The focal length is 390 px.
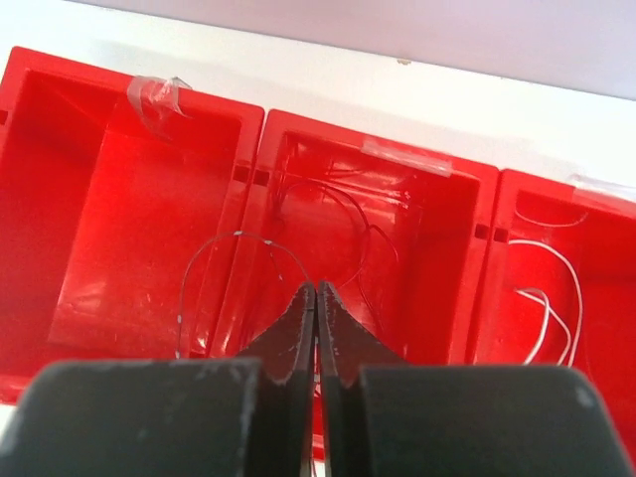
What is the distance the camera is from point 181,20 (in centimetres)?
26.0

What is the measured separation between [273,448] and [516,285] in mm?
261

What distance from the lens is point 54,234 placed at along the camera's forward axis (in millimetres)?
220

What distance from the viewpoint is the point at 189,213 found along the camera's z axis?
0.818 feet

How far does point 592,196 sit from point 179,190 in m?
0.237

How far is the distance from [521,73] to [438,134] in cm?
7.3

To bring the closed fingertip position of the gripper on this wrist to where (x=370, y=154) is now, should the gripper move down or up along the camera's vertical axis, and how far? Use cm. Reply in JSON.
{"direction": "up", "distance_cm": 6.0}

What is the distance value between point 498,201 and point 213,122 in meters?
0.146

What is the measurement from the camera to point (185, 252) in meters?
0.248

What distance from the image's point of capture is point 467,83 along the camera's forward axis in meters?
0.277

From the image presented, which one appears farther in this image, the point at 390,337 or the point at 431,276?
the point at 390,337

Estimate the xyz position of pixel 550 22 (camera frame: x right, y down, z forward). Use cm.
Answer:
(13.3, -12.7, 22.0)

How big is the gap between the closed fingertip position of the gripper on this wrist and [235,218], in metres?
0.056

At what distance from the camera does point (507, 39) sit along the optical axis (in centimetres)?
23.9

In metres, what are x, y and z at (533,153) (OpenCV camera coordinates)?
(0.155, -0.065, 0.278)

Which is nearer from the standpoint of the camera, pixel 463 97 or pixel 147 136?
pixel 147 136

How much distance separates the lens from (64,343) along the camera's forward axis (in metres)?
0.237

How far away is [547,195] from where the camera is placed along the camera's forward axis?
0.194m

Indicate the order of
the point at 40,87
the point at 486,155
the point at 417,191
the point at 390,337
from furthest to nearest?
the point at 486,155 → the point at 390,337 → the point at 417,191 → the point at 40,87

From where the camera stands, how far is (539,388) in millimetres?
32

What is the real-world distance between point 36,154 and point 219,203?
0.098 meters

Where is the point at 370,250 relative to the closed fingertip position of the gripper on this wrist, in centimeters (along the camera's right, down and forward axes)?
(3.5, -1.3, 11.0)

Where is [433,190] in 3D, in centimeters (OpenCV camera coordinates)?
(6.4, -3.0, 21.6)

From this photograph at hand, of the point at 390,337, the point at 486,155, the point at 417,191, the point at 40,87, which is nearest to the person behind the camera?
the point at 40,87

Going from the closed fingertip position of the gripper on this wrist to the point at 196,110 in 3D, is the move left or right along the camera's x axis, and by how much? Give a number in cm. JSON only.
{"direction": "left", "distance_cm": 5.6}

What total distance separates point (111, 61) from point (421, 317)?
0.843ft
